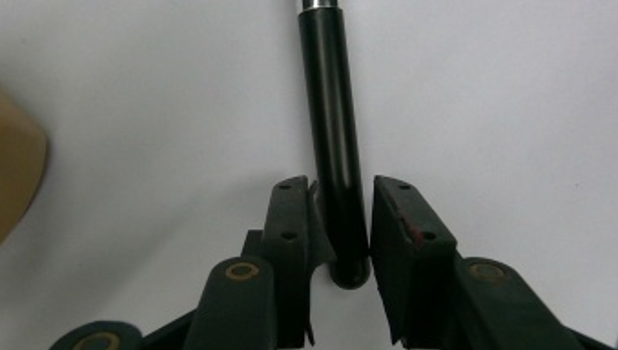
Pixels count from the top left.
Need to know how much deeper pixel <97, 77> is than pixel <146, 345>. [centimetres] Just the number. 4.7
Need to know how much deeper pixel <600, 296> is than pixel <332, 82>. [centimetres] Just the number. 3.0
Need to know how much deeper pixel <474, 10> is than pixel <429, 236>. [centimetres] Just the number. 4.3
Say the depth of pixel <617, 8>. [centimetres] Just the number. 12.0
How far do you reckon pixel <429, 236> is from pixel <97, 77> (centimetres)? Just the number. 9.4
